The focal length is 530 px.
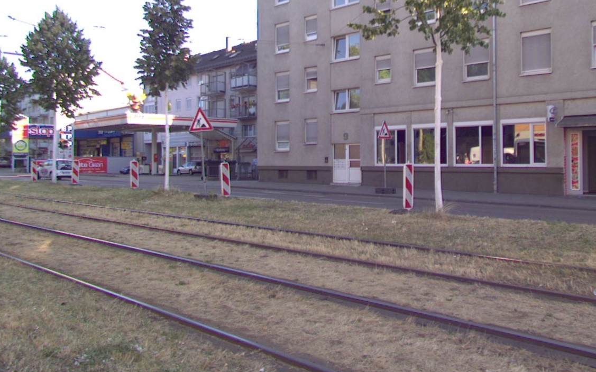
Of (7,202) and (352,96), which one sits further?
(352,96)

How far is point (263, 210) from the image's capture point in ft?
46.7

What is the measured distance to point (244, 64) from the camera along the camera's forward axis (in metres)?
55.8

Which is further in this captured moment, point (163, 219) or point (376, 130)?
point (376, 130)

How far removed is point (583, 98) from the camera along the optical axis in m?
18.1

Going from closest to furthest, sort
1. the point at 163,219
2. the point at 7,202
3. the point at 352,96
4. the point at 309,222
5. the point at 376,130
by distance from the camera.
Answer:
the point at 309,222 < the point at 163,219 < the point at 7,202 < the point at 376,130 < the point at 352,96

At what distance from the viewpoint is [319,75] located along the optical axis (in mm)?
27232

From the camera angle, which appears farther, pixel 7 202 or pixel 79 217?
pixel 7 202

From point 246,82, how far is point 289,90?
25.8 m

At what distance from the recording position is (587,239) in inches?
315

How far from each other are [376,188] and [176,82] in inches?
418

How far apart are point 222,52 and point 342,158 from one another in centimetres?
4400

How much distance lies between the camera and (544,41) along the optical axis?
19.0m

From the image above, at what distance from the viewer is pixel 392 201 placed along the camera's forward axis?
19.0 metres

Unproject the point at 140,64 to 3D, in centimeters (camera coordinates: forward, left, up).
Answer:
(1793, 524, 398)

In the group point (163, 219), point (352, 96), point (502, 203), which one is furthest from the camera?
point (352, 96)

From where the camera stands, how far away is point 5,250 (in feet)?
28.8

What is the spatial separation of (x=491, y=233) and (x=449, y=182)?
13.4 meters

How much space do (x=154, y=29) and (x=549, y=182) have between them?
1528 centimetres

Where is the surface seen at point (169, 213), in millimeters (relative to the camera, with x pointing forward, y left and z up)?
(14306, 3340, -683)

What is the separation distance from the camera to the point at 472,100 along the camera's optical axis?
21.1m

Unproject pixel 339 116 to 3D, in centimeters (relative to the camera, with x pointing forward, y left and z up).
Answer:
(2653, -211, 345)

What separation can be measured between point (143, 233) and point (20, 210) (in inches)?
301
